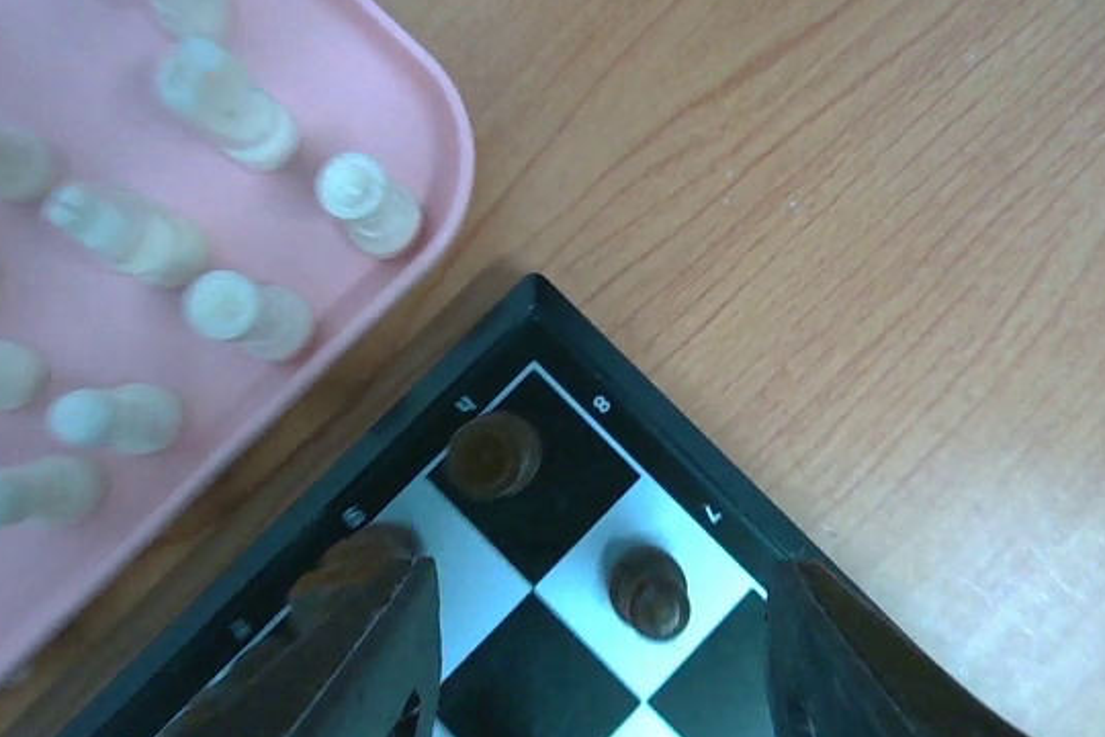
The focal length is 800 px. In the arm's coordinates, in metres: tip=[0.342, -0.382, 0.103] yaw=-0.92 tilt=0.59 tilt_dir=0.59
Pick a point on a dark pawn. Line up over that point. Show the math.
Dark pawn: pixel (492, 461)
Going straight down, the gripper lands at: (590, 544)
Error right in the picture ≈ -0.017 m
Error up in the picture ≈ 0.017 m
Picture right, in the arm's axes = (cos(yaw), sin(yaw)) = (cos(-0.92), sin(-0.92)) = (0.606, -0.796)
Picture up, in the arm's axes = (-sin(yaw), cos(yaw)) = (0.796, 0.606)
Move = error right × picture right + error up × picture up = -0.017 × (0.606, -0.796) + 0.017 × (0.796, 0.606) = (0.003, 0.024) m
New position = tip + move = (0.342, -0.382) + (0.003, 0.024) = (0.345, -0.358) m
Distance to move = √(0.003² + 0.024²) = 0.024 m
Already lined up (within 0.02 m)? 0.024 ≥ 0.02, so no
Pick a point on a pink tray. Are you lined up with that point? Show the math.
Pink tray: pixel (56, 50)
Going straight down, the gripper lands at: (590, 544)
Error right in the picture ≈ -0.127 m
Error up in the picture ≈ 0.112 m
Picture right, in the arm's axes = (cos(yaw), sin(yaw)) = (cos(-0.92), sin(-0.92)) = (0.606, -0.796)
Picture up, in the arm's axes = (-sin(yaw), cos(yaw)) = (0.796, 0.606)
Move = error right × picture right + error up × picture up = -0.127 × (0.606, -0.796) + 0.112 × (0.796, 0.606) = (0.012, 0.169) m
New position = tip + move = (0.342, -0.382) + (0.012, 0.169) = (0.354, -0.213) m
Distance to move = √(0.012² + 0.169²) = 0.169 m
Lined up (within 0.02 m)? 0.169 ≥ 0.02, so no
